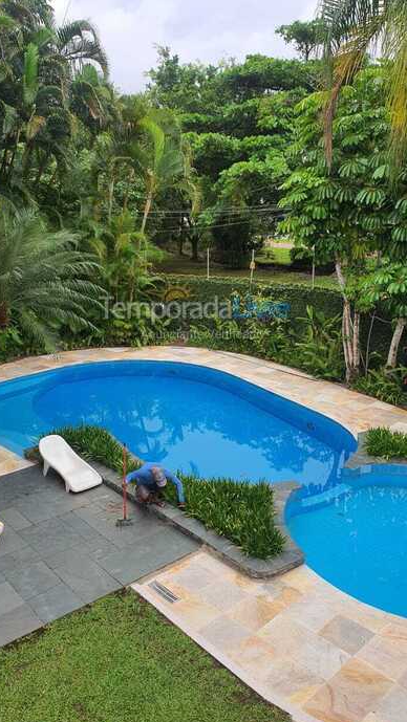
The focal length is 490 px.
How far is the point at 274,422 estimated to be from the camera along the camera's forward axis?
11.1m

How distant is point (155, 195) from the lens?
1816cm

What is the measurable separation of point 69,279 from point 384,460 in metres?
9.78

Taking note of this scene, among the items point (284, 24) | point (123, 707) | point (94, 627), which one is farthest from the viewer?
point (284, 24)

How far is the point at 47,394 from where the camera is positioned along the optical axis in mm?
12740

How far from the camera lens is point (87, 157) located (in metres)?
15.8

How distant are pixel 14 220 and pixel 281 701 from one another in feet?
31.2

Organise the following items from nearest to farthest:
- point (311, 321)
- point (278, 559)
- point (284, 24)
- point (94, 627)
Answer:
point (94, 627) → point (278, 559) → point (311, 321) → point (284, 24)

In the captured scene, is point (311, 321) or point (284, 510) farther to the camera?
point (311, 321)

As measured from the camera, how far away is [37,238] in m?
8.84

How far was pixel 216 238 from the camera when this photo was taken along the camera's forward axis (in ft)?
86.2

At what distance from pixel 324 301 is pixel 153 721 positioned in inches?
454

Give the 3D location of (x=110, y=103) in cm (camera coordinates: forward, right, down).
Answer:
(1423, -268, -746)

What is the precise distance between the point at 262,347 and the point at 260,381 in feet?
8.04

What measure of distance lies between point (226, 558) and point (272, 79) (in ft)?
71.1

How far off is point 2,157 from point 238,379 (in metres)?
9.69

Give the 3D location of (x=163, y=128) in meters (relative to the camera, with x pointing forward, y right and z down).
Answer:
(15.28, -1.25, -7.23)

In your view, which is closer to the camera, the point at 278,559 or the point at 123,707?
the point at 123,707

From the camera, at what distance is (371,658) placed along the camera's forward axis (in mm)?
4356

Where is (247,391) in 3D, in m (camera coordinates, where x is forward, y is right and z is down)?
(12.55, 1.11, 0.77)

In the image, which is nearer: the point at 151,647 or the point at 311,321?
the point at 151,647

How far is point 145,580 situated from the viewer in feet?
17.5

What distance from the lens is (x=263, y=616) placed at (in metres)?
4.86
